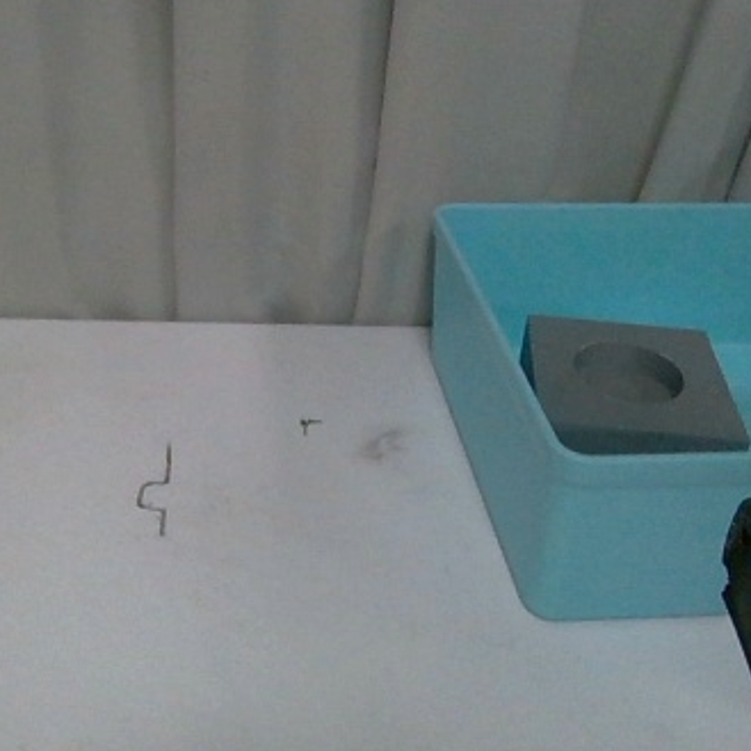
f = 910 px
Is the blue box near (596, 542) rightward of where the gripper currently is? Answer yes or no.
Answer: Yes
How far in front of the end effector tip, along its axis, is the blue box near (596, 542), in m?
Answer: 0.202
